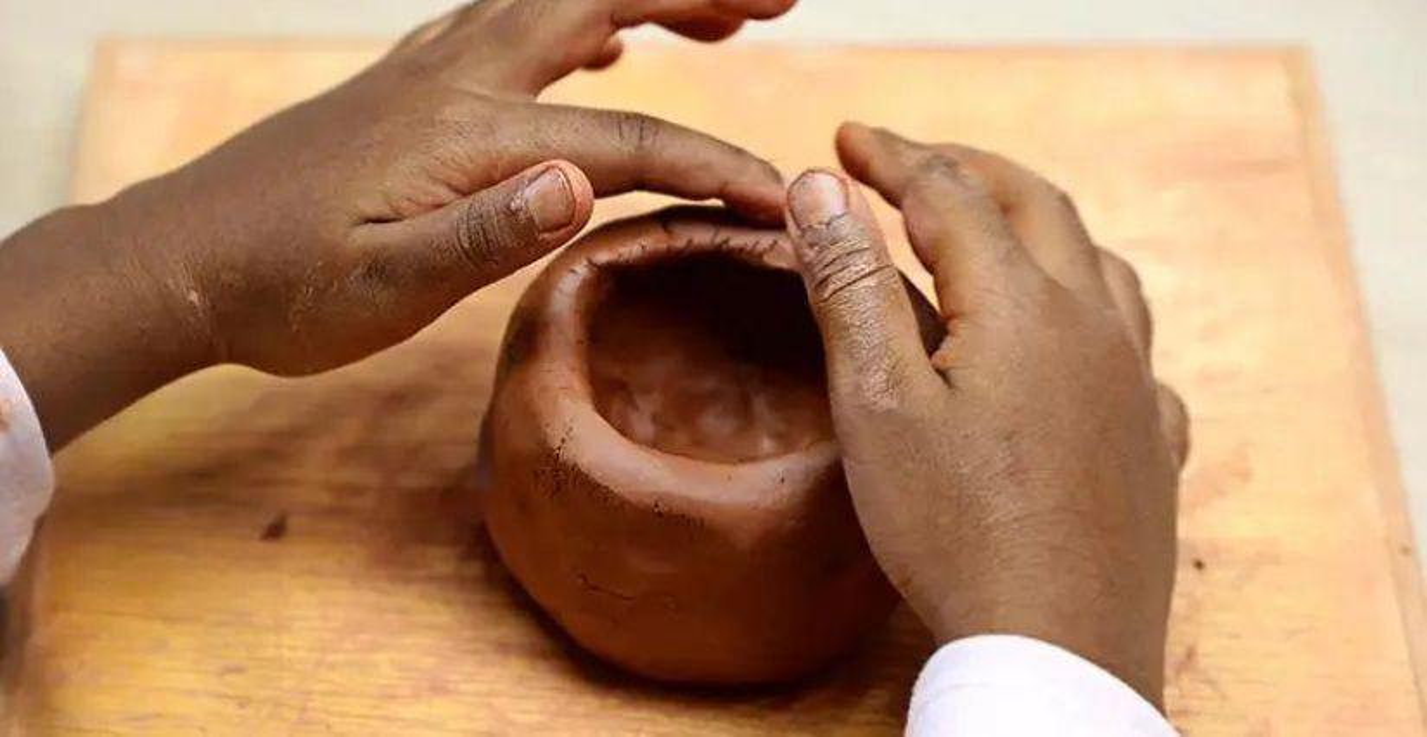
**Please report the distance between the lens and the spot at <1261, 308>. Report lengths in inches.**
30.2 in

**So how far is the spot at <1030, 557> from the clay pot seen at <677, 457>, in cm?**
8.2 cm

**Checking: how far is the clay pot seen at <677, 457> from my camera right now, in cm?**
64.1 cm

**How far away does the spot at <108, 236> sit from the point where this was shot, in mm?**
686 mm

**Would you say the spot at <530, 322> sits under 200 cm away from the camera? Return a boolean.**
true

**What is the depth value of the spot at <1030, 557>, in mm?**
623 mm

